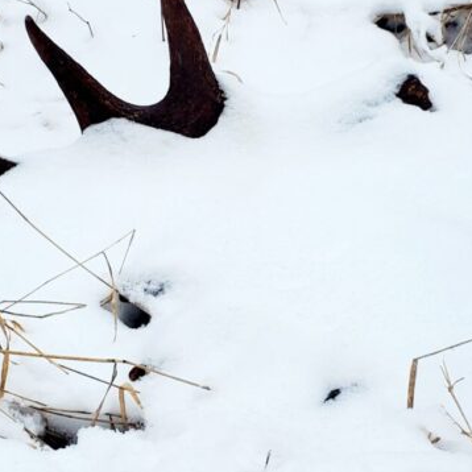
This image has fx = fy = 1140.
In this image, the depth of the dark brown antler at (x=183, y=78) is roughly 145 centimetres.
